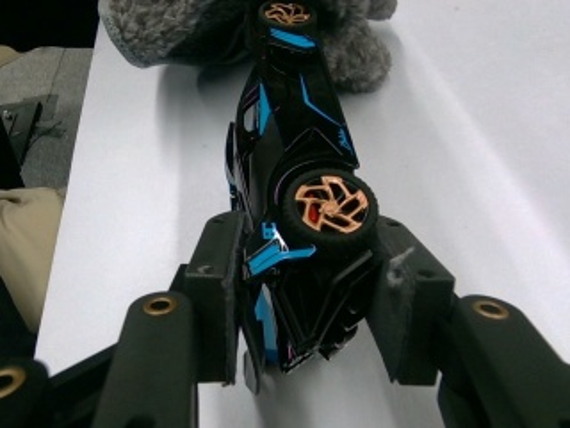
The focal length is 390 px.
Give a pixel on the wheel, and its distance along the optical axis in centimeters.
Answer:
[326,204], 7.9 centimeters

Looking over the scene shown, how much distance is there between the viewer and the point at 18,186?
0.442 meters

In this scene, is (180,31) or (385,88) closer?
(180,31)

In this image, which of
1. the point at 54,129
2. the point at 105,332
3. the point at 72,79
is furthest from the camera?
the point at 72,79

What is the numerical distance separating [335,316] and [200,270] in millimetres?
30

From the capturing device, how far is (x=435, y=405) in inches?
4.90

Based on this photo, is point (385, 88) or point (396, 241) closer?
point (396, 241)

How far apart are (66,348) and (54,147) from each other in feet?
3.942

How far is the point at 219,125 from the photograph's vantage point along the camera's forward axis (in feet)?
0.666

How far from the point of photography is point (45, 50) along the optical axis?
1449 mm

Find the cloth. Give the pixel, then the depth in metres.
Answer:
[162,29], 0.168 metres

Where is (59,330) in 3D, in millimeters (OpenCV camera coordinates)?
(-82, 43, 136)

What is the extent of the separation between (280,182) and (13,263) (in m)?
0.260

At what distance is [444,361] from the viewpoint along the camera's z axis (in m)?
0.063

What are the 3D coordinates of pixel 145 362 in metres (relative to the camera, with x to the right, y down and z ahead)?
(-0.018, 0.019, 0.048)

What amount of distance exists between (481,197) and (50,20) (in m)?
1.342

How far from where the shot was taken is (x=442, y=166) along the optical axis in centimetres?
18.7

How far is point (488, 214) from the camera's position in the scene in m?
0.171

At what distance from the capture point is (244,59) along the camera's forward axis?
0.239m
